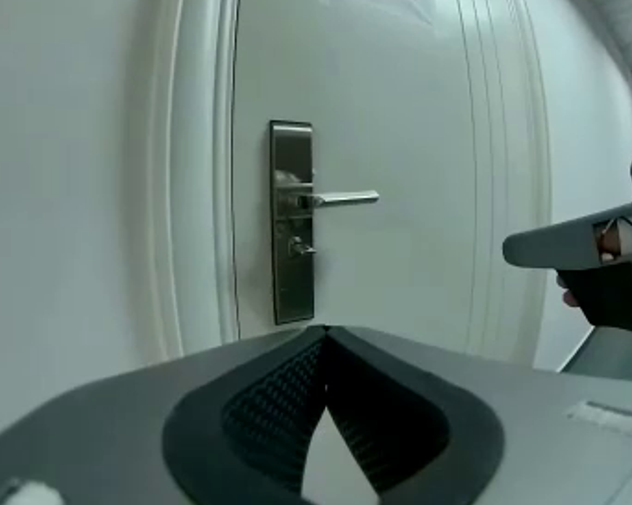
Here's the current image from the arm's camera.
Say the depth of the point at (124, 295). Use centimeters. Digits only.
36
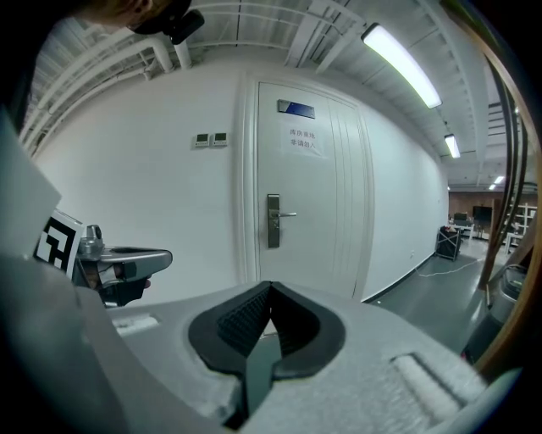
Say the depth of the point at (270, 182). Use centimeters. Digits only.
75
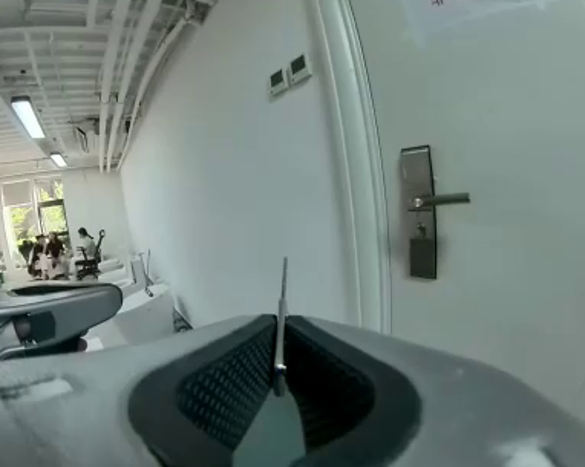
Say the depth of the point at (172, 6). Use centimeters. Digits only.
87
